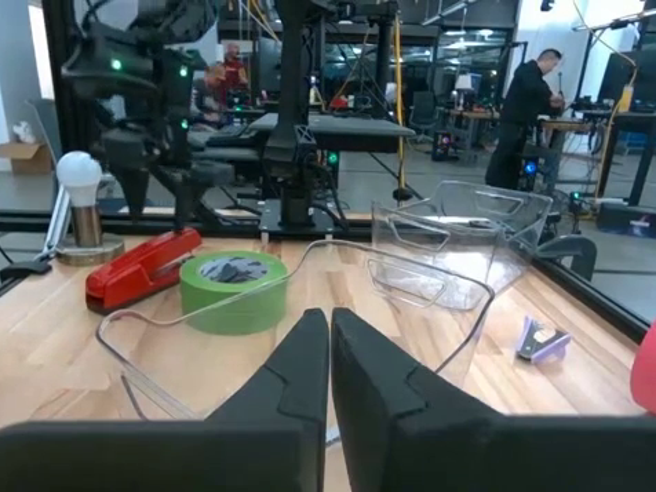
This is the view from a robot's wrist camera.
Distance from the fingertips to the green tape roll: 0.402 metres.
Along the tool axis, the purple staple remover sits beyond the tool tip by 0.279 metres.
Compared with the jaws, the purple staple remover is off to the right.
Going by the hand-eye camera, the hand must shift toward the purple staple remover down.
